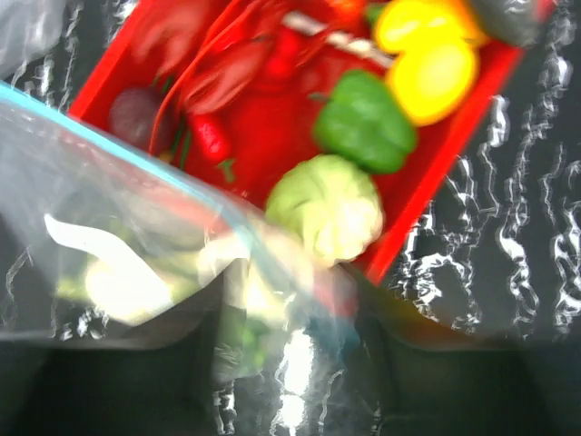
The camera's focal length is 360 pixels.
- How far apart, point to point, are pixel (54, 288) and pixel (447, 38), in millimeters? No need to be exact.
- 442 millimetres.
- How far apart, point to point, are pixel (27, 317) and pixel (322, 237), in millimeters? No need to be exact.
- 328 millimetres.
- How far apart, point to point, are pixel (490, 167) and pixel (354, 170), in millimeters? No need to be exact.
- 165 millimetres.
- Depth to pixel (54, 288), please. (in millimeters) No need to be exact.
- 368 millimetres.
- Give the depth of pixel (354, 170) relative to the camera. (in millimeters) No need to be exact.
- 290 millimetres.
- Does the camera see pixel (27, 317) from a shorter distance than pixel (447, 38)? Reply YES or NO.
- NO.
